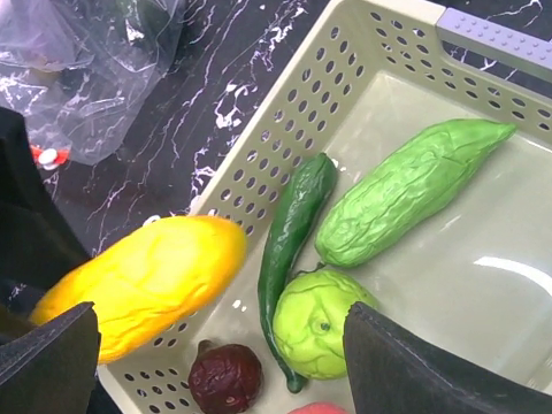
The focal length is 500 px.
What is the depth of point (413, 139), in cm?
29.5
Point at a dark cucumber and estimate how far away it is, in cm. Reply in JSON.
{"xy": [308, 190], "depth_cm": 33.5}
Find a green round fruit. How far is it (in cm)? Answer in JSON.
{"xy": [317, 298], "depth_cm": 28.4}
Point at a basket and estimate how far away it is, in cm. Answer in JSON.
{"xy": [518, 276], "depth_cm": 28.7}
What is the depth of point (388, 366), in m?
0.107
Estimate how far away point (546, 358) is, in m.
0.272
